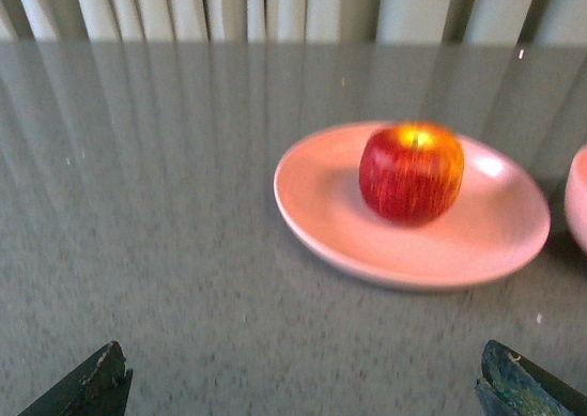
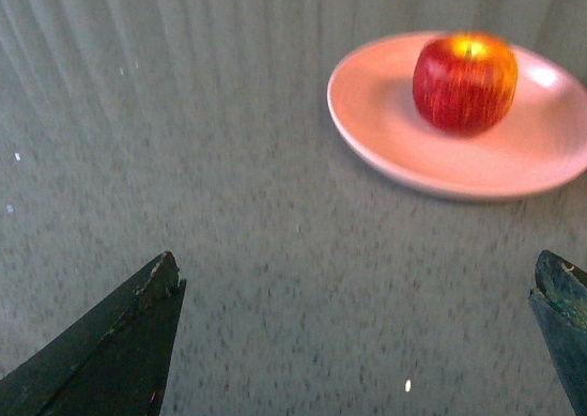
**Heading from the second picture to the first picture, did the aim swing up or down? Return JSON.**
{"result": "up"}

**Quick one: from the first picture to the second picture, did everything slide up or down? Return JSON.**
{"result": "up"}

